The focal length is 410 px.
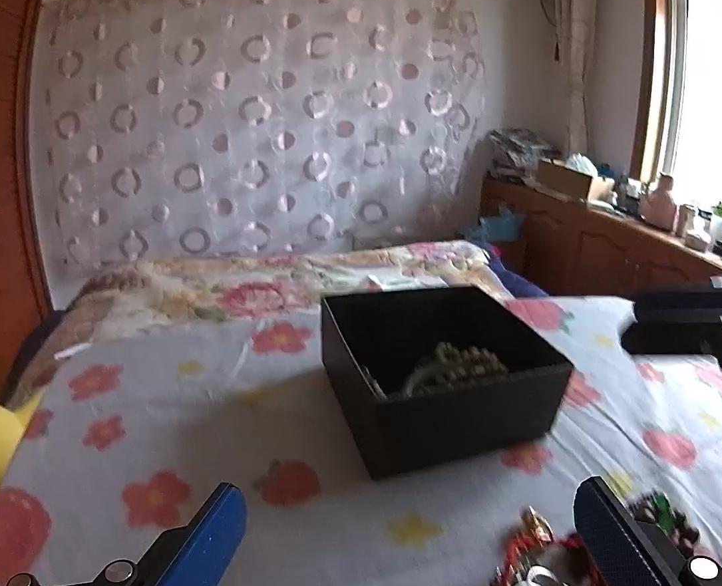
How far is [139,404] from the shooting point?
0.856 feet

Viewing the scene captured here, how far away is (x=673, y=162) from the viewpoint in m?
1.540

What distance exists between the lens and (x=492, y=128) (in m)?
2.154

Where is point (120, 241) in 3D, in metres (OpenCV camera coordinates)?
(-1.221, -0.313, 1.816)

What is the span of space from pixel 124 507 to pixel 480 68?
240.7 centimetres

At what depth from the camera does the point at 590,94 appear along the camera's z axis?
1.833m

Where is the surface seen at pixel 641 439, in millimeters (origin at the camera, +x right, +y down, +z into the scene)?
(198, 97, 227)

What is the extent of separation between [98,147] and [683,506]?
2.251 metres

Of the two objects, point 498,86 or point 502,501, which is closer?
point 502,501

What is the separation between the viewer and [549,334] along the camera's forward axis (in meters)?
0.373

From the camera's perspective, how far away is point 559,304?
440 millimetres

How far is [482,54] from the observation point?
1.957 meters

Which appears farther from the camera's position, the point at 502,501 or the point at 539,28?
the point at 539,28

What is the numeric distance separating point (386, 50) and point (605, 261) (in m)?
1.461

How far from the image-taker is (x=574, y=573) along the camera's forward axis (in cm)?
14.1

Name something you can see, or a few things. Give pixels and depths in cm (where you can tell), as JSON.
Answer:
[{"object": "wooden sideboard", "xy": [611, 242], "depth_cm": 142.9}, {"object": "floral quilt", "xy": [292, 281], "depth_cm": 122.1}, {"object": "black open box", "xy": [444, 376]}]

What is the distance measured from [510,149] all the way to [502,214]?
38.6 centimetres

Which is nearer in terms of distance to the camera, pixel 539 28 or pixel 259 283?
pixel 259 283
